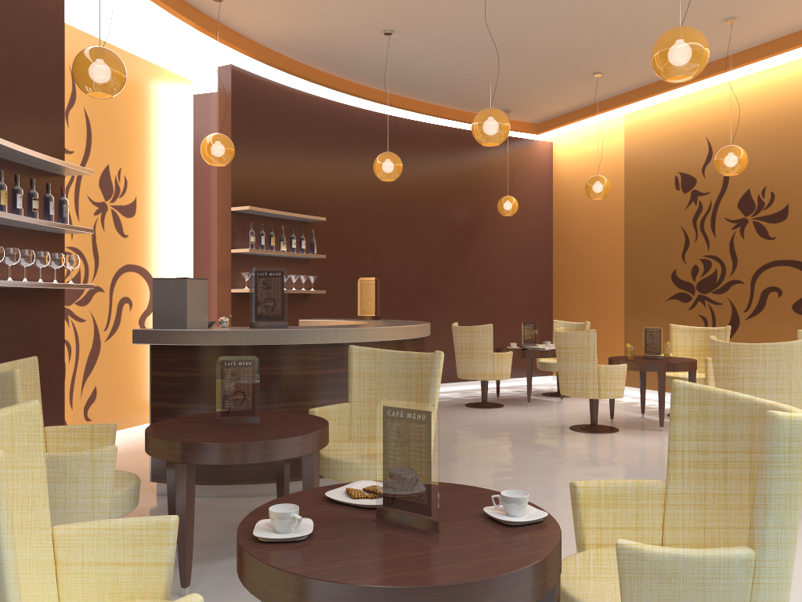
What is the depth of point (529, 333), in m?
8.953
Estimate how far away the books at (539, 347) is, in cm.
869.8
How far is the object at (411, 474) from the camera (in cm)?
187.4
